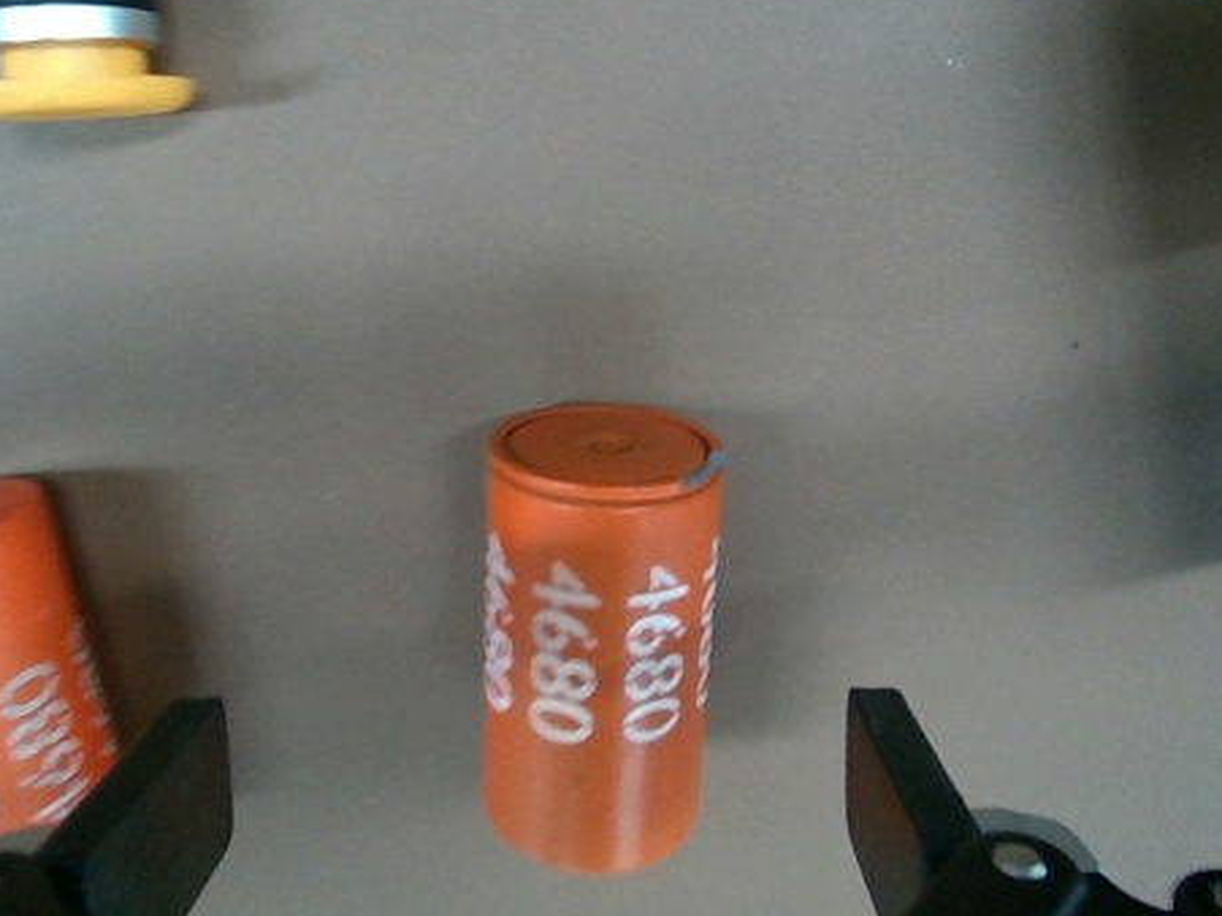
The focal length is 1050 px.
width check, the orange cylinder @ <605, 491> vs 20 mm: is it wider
Yes
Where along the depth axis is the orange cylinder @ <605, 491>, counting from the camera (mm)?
178 mm
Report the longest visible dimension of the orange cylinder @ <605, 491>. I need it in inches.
3.4 in
